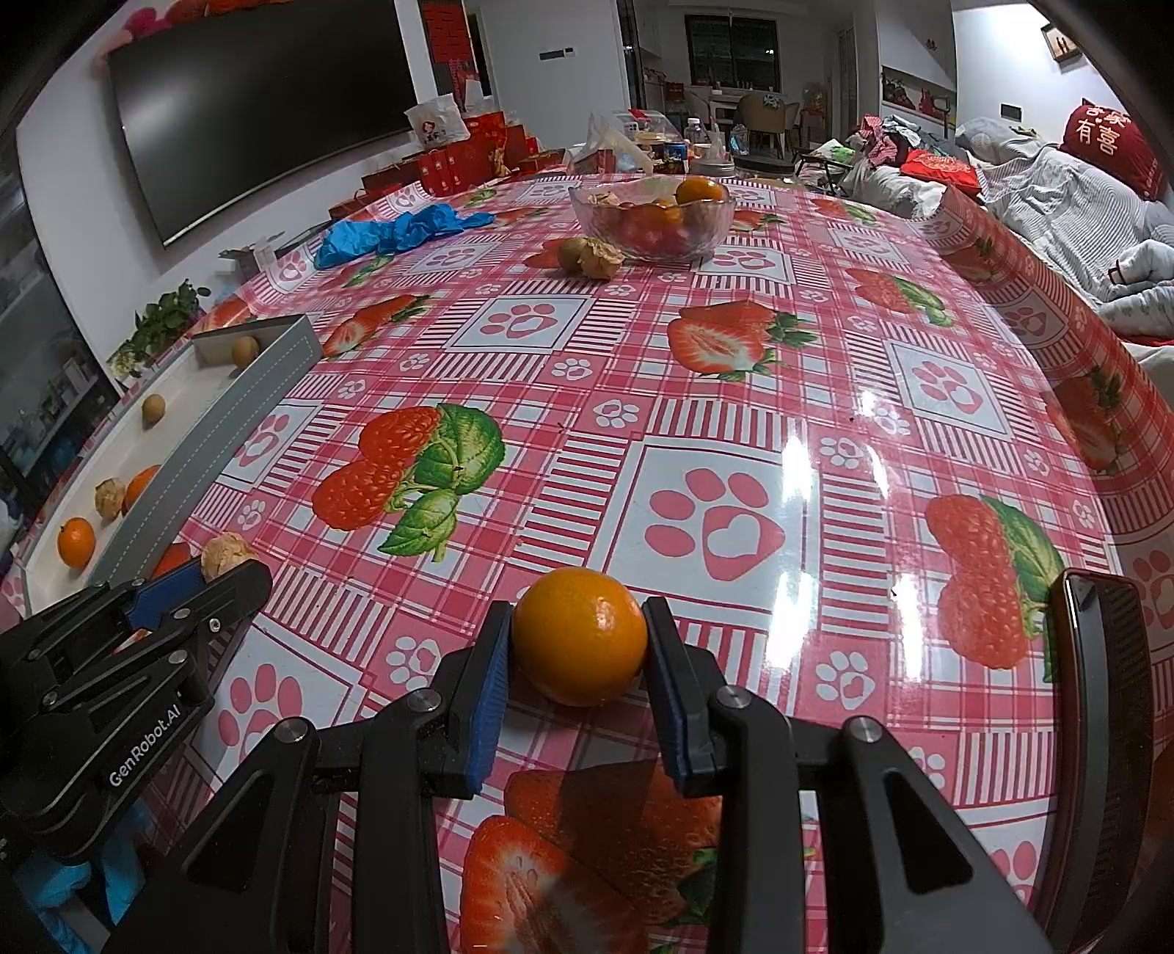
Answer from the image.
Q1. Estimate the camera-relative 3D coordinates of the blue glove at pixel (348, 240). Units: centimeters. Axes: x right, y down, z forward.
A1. (-28.2, -32.6, 44.1)

